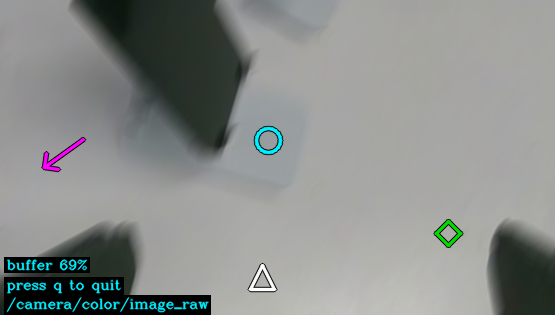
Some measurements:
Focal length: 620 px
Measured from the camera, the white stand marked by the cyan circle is 40.0 centimeters away.
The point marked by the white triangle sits 36.9 centimeters from the camera.
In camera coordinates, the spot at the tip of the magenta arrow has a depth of 37.2 centimeters.
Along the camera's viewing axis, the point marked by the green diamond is 39.9 centimeters out.
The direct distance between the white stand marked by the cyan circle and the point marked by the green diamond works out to 13.2 centimeters.
